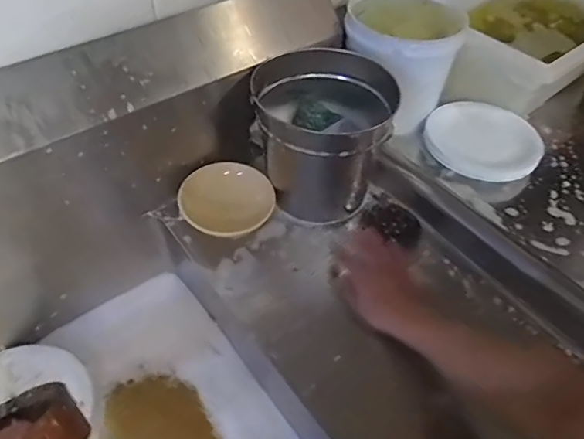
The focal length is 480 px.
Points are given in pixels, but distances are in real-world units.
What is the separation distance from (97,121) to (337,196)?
355mm

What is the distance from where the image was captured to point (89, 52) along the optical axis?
597mm

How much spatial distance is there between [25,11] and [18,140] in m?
0.147

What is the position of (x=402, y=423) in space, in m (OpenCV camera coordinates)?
(0.132, 0.242, 0.566)

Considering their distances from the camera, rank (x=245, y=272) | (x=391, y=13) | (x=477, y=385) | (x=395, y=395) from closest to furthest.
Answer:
(x=477, y=385) → (x=395, y=395) → (x=245, y=272) → (x=391, y=13)

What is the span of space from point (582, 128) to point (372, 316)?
57.4cm

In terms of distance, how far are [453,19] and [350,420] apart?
64.3cm

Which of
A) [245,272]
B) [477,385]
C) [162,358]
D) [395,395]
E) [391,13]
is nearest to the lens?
[477,385]

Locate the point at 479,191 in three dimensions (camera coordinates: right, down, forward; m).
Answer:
(0.299, -0.045, 0.760)

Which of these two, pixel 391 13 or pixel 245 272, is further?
pixel 391 13

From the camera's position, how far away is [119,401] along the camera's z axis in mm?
671

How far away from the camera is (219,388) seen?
2.423 ft

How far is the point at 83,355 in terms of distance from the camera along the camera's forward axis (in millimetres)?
756

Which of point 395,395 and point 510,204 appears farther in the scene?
point 510,204

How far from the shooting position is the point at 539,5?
102.1 centimetres

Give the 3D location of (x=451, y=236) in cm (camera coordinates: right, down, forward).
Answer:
(24.3, 2.7, 72.5)

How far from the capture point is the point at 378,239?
2.206ft

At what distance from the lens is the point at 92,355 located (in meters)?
0.760

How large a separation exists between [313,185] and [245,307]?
0.692ft

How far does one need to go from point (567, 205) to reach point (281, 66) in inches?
19.81

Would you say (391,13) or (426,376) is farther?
(391,13)

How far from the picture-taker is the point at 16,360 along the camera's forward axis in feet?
2.322

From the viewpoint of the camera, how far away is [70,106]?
58.1cm
